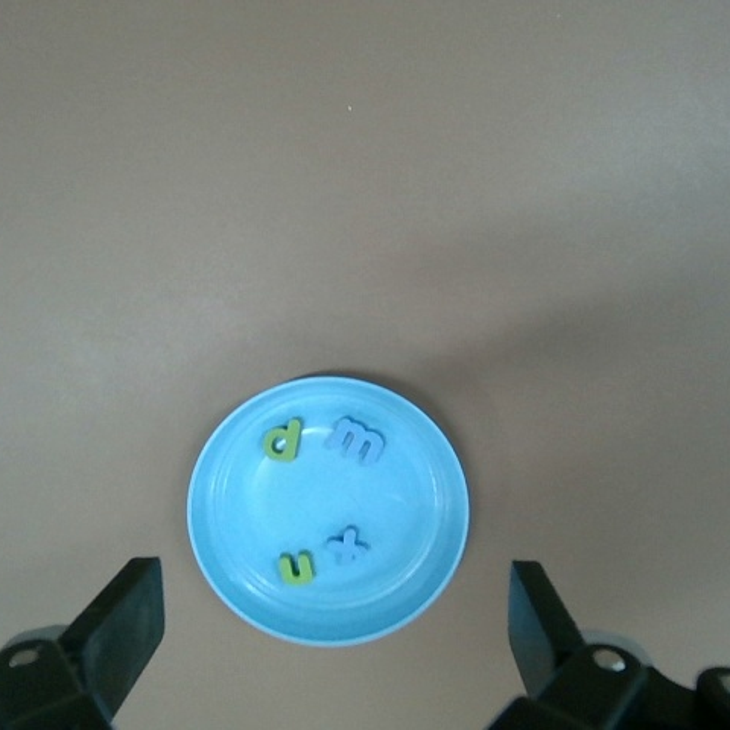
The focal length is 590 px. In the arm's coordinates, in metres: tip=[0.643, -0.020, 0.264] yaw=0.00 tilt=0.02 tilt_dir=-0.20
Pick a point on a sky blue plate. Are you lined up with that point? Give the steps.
Sky blue plate: pixel (329, 520)
Spot straight below the gripper: (351, 423)
Gap right in the image ≈ -0.018 m
Gap up in the image ≈ -0.075 m
Image right, in the arm's axes = (cos(yaw), sin(yaw)) = (cos(0.00), sin(0.00)) = (1.000, 0.000)
Image up, in the arm's axes = (-sin(yaw), cos(yaw)) = (0.000, 1.000)
Move = gap right × image right + gap up × image up = -0.018 × (1.000, 0.000) + (-0.075) × (0.000, 1.000) = (-0.018, -0.075) m
Target = tip + move = (0.643, -0.020) + (-0.018, -0.075) = (0.625, -0.095) m
Distance to move = √((-0.018)² + (-0.075)²) = 0.077 m
Lined up (within 0.02 m)? 0.077 ≥ 0.02, so no
